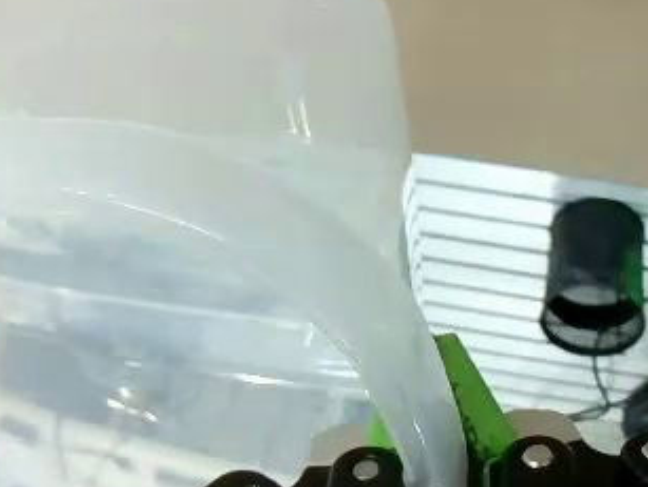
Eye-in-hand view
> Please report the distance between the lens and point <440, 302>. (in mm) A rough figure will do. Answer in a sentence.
It's 726 mm away.
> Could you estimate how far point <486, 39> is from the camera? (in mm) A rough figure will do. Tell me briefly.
356 mm or so.
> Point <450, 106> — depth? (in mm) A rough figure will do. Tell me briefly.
391 mm.
